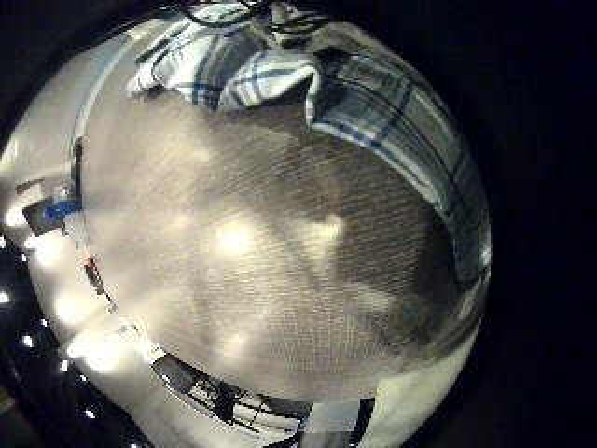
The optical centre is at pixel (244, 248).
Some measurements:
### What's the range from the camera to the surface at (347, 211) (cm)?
approximately 4.3 cm

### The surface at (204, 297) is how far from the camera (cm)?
approximately 9.8 cm

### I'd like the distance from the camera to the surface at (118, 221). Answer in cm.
approximately 14.3 cm

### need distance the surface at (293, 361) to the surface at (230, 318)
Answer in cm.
approximately 5.8 cm

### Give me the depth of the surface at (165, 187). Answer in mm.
approximately 82 mm

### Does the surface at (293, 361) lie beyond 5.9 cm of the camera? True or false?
true

